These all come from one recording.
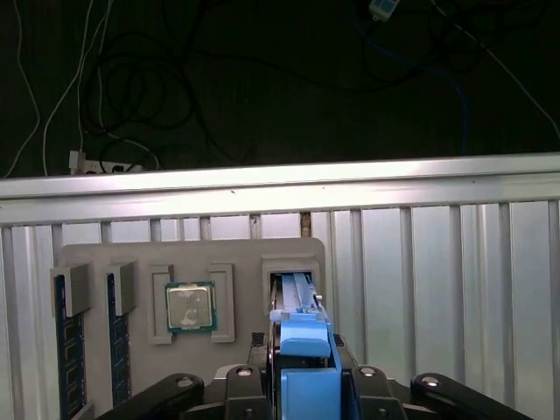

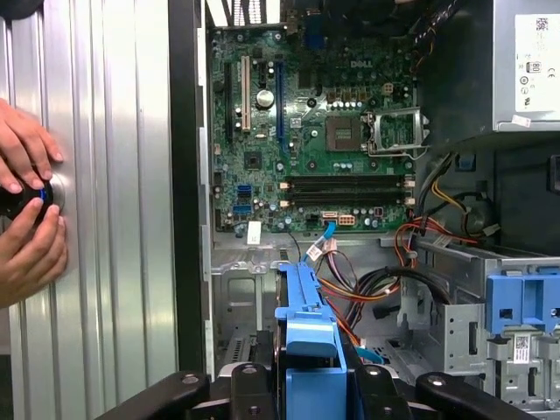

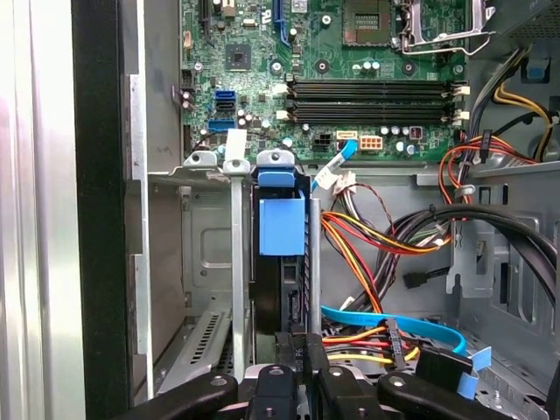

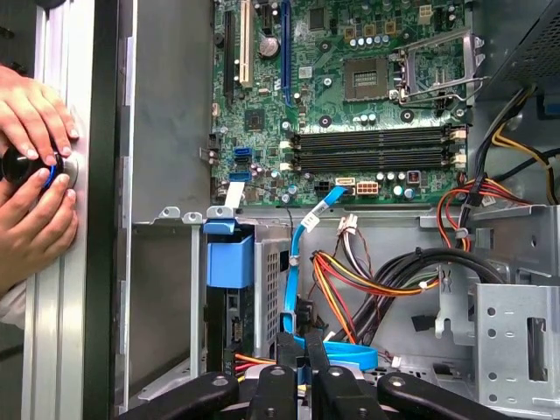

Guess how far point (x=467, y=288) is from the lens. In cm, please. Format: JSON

{"answer_cm": 25.6}

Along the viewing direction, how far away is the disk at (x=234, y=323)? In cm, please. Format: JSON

{"answer_cm": 20.5}

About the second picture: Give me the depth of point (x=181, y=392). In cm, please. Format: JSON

{"answer_cm": 9.7}

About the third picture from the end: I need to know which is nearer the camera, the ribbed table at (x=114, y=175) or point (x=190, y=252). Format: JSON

{"answer": "point (x=190, y=252)"}

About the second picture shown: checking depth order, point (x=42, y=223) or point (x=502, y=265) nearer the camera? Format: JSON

{"answer": "point (x=502, y=265)"}

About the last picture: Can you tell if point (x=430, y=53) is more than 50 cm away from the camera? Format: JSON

{"answer": false}

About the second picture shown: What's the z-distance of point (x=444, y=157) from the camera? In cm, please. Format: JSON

{"answer_cm": 41.1}

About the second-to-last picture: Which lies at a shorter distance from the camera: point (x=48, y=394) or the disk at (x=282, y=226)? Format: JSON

{"answer": "disk at (x=282, y=226)"}

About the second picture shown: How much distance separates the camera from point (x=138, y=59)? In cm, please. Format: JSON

{"answer_cm": 42.5}

